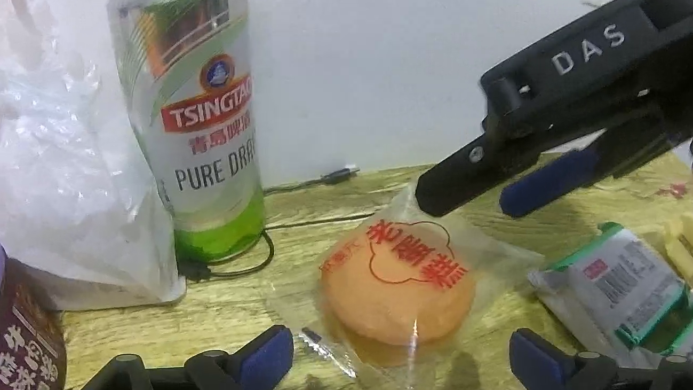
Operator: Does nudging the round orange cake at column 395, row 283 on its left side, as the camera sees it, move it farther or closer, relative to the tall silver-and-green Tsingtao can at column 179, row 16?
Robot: Farther
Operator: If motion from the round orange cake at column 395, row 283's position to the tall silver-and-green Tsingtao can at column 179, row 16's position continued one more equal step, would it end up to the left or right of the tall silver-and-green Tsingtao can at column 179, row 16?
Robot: Left
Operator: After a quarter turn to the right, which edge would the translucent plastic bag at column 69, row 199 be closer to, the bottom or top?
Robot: Top
